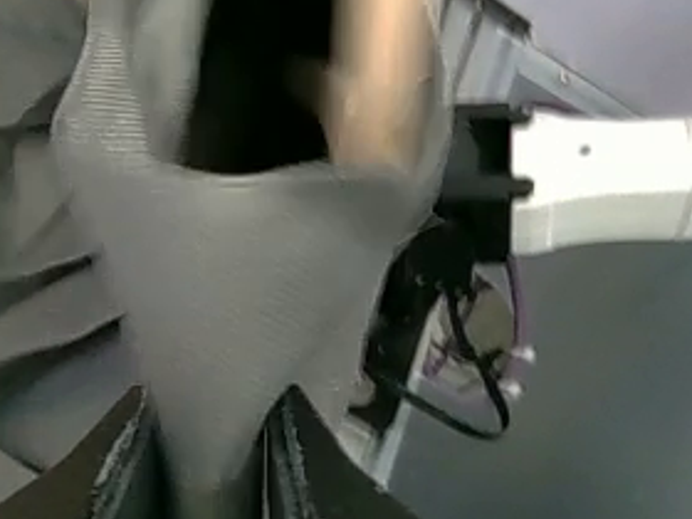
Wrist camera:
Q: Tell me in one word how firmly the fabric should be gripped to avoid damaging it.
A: Gently
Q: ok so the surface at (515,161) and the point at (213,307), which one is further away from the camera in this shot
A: the surface at (515,161)
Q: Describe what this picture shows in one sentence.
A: A close-up from a gripper shows grey fabric between dark jaws, with a blurry tan shape behind it and a white and black robot arm with loose cables on the right.
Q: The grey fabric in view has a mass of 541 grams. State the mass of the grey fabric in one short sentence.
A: The grey fabric has a mass of 541 grams.
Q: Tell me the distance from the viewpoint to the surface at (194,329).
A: The surface at (194,329) sits about 4.8 in away.
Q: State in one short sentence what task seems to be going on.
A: A robot seems to be handling a piece of grey cloth.
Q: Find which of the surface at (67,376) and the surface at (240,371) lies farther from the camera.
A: The surface at (67,376) is farther.
